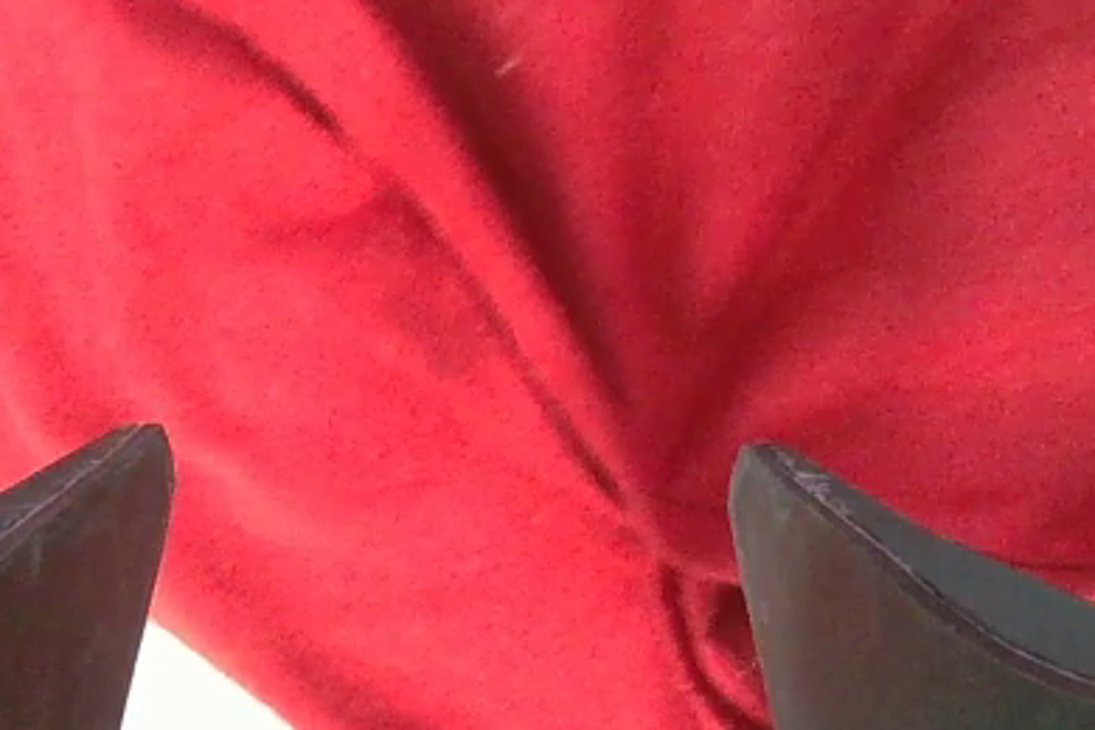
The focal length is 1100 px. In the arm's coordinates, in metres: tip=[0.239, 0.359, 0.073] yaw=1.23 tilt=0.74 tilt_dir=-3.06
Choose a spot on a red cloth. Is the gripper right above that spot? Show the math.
Red cloth: pixel (489, 96)
Where the gripper would land: (544, 382)
Gap right in the image ≈ -0.011 m
Gap up in the image ≈ 0.049 m
Image right, in the arm's axes = (cos(yaw), sin(yaw)) = (cos(1.23), sin(1.23)) = (0.334, 0.942)
Image up, in the arm's axes = (-sin(yaw), cos(yaw)) = (-0.942, 0.334)
Move = gap right * image right + gap up * image up = -0.011 * (0.334, 0.942) + 0.049 * (-0.942, 0.334) = (-0.050, 0.006) m
Target = tip + move = (0.239, 0.359) + (-0.050, 0.006) = (0.189, 0.365) m
Distance to move = sqrt((-0.050)^2 + 0.006^2) = 0.050 m
Lined up (within 0.02 m)? 0.050 >= 0.02, so no
